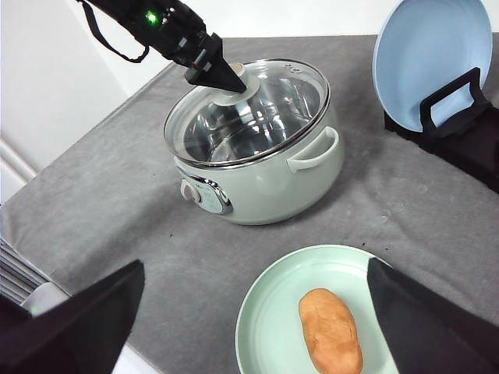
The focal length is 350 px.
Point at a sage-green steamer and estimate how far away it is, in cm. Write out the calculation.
Position in the image: (265, 179)
Endpoints: (236, 63), (271, 223)
Span in pixels = √((271 − 236)² + (223 − 63)²) = 164 px
Real span ≈ 22.1 cm
Depth = focal length × real span / span in pixels = 350 × 22.1 / 164 = 47.2 cm
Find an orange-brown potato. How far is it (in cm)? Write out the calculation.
Position in the image: (330, 331)
Endpoints: (304, 339), (355, 327)
Span in pixels = √((355 − 304)² + (339 − 327)²) = 52 px
Real span ≈ 5.1 cm
Depth = focal length × real span / span in pixels = 350 × 5.1 / 52 = 34.3 cm
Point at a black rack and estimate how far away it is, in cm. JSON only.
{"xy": [461, 132], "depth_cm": 50.9}
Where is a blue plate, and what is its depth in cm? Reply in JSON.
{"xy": [428, 47], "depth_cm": 50.9}
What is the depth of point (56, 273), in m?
0.592
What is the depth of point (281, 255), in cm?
48.0
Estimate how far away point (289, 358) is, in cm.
38.2
